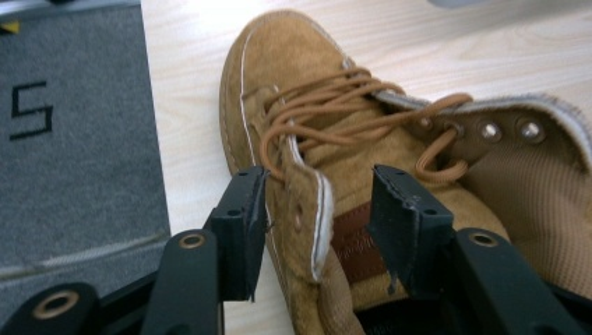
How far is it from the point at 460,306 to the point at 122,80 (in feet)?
3.87

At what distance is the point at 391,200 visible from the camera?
86 millimetres

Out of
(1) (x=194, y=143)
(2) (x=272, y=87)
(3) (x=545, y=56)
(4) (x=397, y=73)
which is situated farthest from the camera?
(3) (x=545, y=56)

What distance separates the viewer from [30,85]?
983 millimetres

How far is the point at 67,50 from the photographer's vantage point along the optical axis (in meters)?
1.05

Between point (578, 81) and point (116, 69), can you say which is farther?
point (116, 69)

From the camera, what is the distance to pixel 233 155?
0.20 m

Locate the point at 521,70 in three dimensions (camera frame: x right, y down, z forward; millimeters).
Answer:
(226, -96, 297)

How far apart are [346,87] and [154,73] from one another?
0.18 metres

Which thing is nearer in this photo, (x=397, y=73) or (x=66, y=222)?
(x=397, y=73)

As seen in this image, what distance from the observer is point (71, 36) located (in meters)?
1.07

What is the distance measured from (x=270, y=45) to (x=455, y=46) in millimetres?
209

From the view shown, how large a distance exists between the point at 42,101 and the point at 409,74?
3.781ft

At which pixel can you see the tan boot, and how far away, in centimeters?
(363, 140), 15.5 centimeters

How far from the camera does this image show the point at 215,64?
268 millimetres

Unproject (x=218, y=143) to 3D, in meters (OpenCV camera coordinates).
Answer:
(-0.059, -0.019, 0.238)

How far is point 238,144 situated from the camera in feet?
0.64

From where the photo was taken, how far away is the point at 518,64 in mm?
299
